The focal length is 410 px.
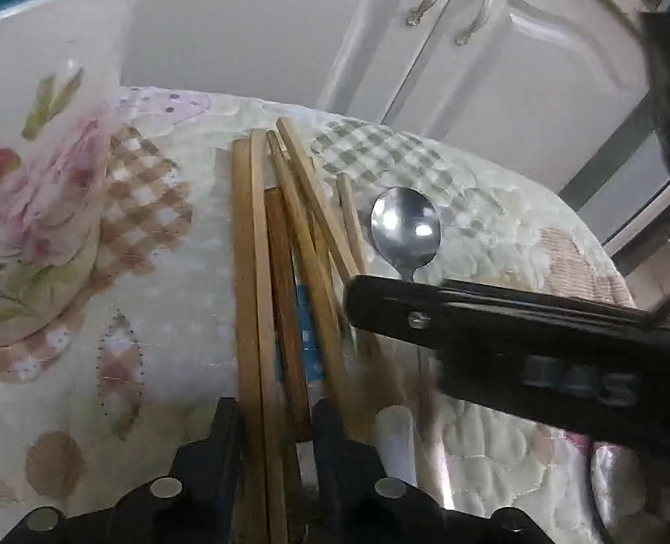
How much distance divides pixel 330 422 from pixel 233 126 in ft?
0.551

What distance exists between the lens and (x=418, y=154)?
0.258m

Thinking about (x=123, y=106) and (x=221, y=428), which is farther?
(x=123, y=106)

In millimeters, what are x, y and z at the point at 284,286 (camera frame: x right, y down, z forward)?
(-19, 5, 154)

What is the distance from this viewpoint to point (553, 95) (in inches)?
20.90

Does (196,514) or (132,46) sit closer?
(196,514)

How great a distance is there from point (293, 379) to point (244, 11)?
0.404 m

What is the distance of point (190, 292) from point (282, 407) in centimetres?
5.5

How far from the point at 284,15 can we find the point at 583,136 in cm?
55.3

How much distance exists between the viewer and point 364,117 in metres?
0.532

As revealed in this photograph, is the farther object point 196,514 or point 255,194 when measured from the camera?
point 255,194

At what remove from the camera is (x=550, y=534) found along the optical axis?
0.142 metres

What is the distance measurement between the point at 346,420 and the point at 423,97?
500mm

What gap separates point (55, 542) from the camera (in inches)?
1.92

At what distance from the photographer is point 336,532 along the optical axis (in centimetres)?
6.6

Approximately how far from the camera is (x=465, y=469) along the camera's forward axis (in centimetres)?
14.5

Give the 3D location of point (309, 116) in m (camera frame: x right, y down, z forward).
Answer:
(-0.013, -0.096, 0.239)

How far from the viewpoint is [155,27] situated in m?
0.354

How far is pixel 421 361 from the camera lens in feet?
0.544

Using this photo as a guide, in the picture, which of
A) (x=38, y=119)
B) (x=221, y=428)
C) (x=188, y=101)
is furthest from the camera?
(x=188, y=101)

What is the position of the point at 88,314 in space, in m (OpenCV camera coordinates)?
(-0.085, 0.013, 0.122)

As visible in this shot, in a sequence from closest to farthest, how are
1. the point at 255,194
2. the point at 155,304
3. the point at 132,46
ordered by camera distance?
the point at 155,304, the point at 255,194, the point at 132,46

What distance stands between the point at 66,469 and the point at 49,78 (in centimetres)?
10.6
